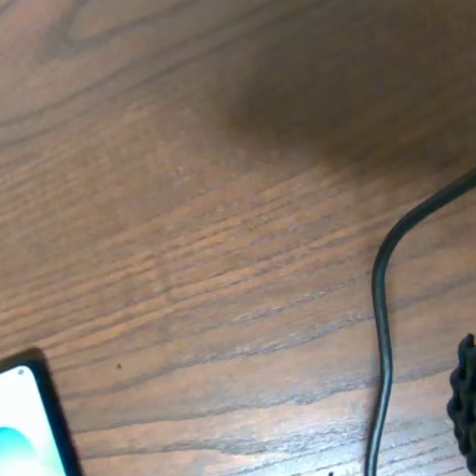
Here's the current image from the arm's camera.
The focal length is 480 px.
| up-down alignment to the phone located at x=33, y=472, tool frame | down 0.148 m |
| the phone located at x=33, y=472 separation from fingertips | 0.202 m |
